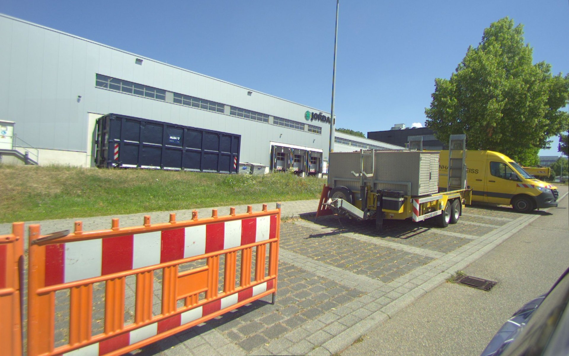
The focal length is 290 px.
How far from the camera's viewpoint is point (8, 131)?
23.6 meters

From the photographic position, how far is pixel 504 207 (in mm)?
13252

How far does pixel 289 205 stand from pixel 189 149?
7.53m

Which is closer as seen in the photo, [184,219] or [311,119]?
[184,219]

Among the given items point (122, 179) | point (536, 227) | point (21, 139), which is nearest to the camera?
point (536, 227)

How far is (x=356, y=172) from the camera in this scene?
7.35 m

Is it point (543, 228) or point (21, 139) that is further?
point (21, 139)

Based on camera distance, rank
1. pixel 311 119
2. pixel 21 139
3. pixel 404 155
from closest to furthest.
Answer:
pixel 404 155 → pixel 21 139 → pixel 311 119

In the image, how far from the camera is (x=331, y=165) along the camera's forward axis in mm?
8435

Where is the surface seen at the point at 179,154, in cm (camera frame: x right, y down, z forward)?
(-523, -98, 1522)

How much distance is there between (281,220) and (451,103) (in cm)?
1231

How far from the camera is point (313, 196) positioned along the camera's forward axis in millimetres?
13246

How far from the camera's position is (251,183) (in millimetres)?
13546

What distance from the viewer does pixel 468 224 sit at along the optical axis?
339 inches

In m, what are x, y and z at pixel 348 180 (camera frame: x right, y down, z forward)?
(1.85, 0.14, 8.06)

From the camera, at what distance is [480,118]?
49.4 feet

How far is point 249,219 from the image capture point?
757 cm

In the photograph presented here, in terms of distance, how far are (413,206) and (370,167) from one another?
1375 millimetres

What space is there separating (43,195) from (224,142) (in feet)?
30.8

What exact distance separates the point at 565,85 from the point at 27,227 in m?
21.0

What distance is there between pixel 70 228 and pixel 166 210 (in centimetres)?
270

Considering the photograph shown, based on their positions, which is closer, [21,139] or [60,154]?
[21,139]

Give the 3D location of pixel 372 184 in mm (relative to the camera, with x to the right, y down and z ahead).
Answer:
(2341, 235, 7470)
